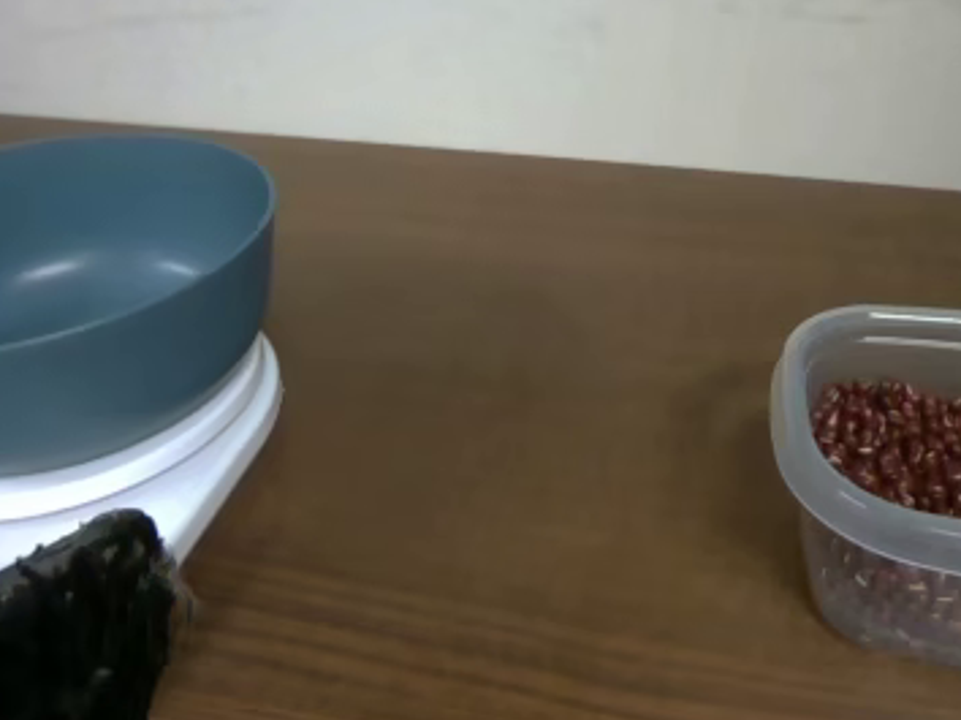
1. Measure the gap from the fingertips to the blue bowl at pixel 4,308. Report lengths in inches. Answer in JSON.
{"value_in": 14.7}
